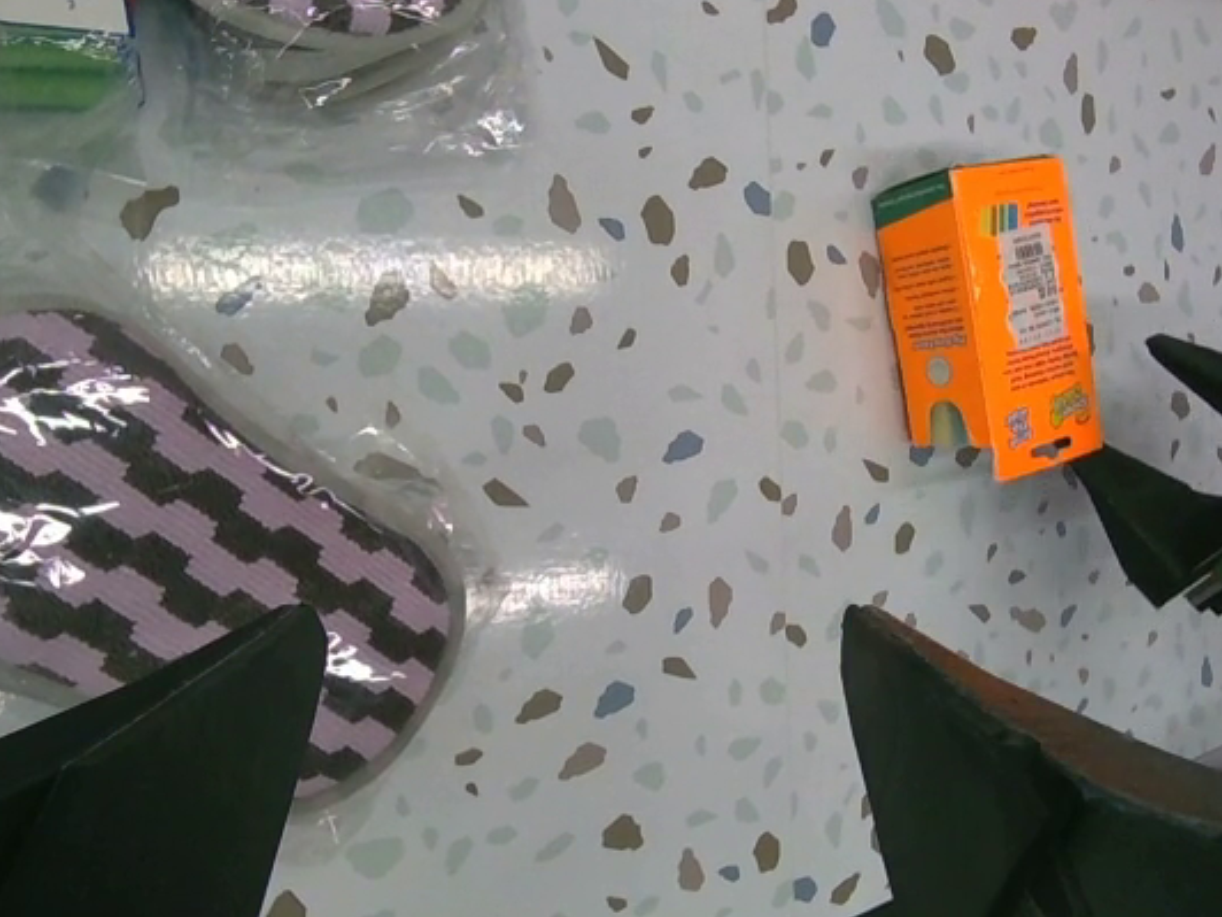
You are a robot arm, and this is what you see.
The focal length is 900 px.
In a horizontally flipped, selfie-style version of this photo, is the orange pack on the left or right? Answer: left
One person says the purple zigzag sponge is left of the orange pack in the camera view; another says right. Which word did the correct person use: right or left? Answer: left
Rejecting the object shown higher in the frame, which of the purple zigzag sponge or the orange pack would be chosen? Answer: the purple zigzag sponge
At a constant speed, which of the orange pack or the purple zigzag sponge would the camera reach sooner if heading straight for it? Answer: the purple zigzag sponge
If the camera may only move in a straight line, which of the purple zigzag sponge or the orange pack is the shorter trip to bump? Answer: the purple zigzag sponge
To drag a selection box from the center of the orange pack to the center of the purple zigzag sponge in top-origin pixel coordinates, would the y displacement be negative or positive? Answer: positive
